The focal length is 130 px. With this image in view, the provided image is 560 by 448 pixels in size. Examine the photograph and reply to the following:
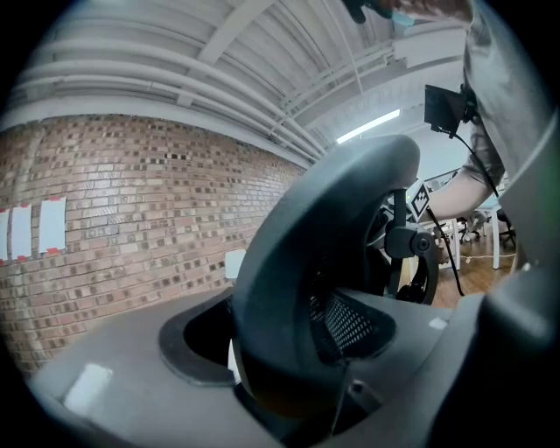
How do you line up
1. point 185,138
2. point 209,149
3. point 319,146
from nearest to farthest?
point 185,138 → point 209,149 → point 319,146

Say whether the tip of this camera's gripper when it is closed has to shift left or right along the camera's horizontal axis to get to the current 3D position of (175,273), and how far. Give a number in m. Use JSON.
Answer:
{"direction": "left", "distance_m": 0.669}

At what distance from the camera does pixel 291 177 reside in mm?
2157

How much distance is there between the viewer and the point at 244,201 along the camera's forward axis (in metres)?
1.269

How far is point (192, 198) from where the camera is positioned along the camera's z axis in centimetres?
88.8

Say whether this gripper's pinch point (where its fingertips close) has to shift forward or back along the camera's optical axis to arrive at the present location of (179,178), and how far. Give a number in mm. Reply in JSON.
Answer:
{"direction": "forward", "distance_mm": 722}

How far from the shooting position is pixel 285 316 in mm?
60

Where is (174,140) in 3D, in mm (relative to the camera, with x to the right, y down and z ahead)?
(-887, -714, 824)

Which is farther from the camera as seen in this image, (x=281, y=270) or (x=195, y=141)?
(x=195, y=141)

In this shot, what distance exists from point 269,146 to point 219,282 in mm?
1904

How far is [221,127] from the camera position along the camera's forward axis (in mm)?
1229

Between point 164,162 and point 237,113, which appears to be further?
point 237,113

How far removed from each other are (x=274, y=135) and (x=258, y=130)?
244 mm

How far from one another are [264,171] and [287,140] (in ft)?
2.593

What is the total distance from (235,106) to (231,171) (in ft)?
2.488

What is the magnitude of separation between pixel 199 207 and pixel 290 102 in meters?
1.865

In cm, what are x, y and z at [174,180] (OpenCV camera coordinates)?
(-77.9, -32.8, 79.9)

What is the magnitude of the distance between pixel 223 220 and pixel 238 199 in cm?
28.3

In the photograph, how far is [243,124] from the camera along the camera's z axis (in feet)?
4.853

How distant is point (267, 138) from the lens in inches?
72.74

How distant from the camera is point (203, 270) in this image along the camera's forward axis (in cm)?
82.5

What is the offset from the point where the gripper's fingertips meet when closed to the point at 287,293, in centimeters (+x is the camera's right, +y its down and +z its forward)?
(-0.4, -2.0, -5.0)

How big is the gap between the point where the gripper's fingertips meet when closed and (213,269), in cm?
95.6

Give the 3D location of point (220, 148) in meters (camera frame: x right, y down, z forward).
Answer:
(-0.614, -0.789, 1.180)

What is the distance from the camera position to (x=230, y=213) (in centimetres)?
111.5

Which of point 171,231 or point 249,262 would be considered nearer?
point 249,262

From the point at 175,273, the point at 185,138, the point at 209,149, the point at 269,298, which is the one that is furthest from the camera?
the point at 209,149
